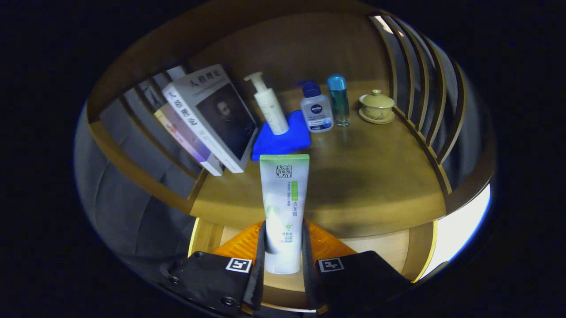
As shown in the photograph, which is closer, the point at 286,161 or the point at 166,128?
the point at 286,161

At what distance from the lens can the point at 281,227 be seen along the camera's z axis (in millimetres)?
116

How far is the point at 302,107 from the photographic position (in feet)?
0.98

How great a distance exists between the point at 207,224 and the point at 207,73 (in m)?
0.43

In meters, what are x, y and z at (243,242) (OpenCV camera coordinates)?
(-0.033, 0.069, 0.094)

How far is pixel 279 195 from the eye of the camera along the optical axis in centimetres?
11.6

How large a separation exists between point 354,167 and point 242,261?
253 mm

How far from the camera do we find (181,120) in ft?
0.77

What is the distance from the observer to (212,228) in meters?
0.33

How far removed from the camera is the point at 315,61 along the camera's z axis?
263 millimetres

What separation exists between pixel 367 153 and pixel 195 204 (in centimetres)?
43.1

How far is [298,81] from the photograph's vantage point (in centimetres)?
32.1

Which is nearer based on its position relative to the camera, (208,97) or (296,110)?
(208,97)

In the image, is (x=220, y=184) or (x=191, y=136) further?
(x=220, y=184)

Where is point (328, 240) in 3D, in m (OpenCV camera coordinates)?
(0.032, 0.067, 0.094)

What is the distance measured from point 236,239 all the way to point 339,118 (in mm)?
343

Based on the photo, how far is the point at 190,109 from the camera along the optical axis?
196mm
